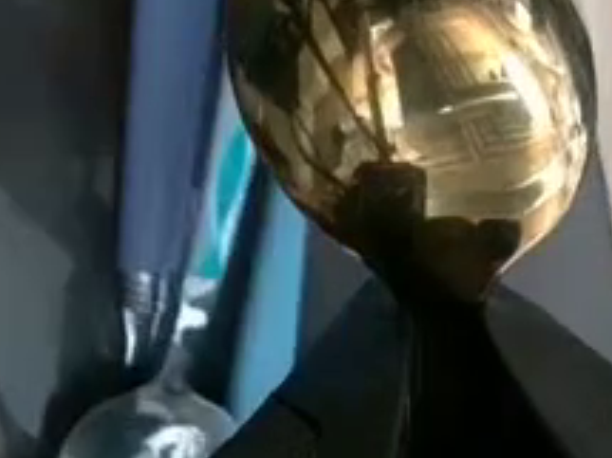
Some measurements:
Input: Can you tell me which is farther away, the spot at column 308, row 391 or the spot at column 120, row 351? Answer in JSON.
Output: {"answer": "spot at column 120, row 351"}
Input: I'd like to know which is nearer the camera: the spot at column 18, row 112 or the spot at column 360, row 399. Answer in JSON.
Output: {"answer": "spot at column 360, row 399"}
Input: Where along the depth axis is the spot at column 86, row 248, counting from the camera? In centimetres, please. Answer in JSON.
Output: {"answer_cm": 21.3}
